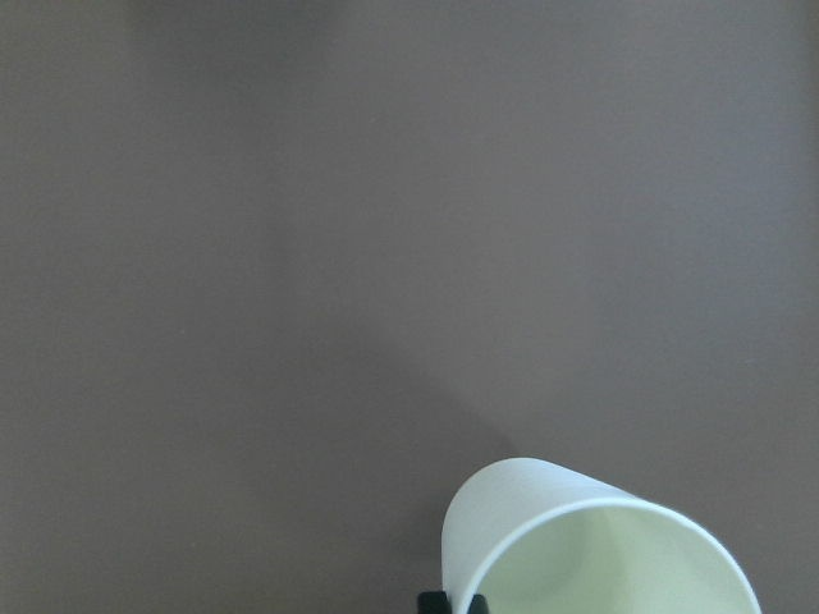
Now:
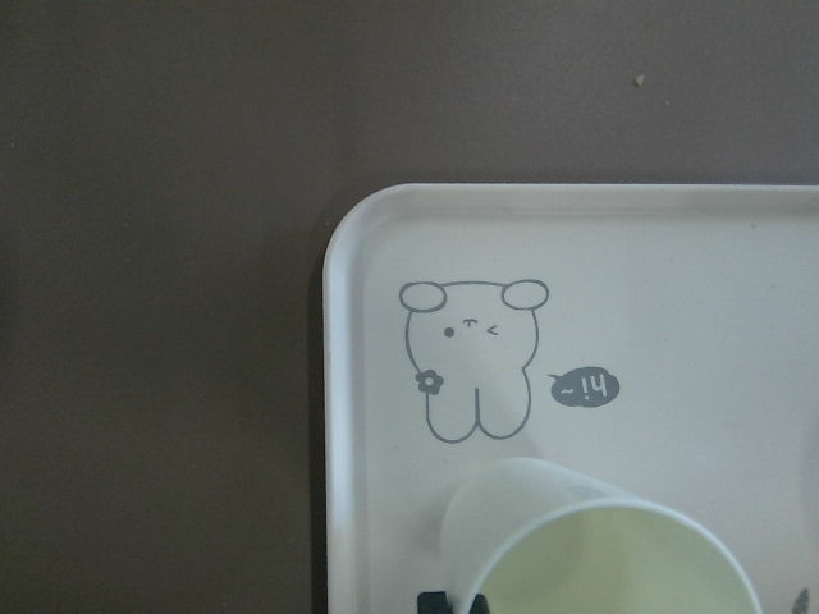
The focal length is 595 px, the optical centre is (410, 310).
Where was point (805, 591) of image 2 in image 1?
out of view
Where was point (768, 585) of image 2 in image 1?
out of view
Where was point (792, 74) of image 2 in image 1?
out of view
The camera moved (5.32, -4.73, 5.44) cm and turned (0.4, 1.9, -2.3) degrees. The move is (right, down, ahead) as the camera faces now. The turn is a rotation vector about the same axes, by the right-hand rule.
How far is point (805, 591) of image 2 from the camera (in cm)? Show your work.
Same point in image 1: out of view, so can't triangulate
Depth by eye ~ 24.8 cm
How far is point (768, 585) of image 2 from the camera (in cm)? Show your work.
Same point in image 1: out of view, so can't triangulate
Depth by eye ~ 24.6 cm
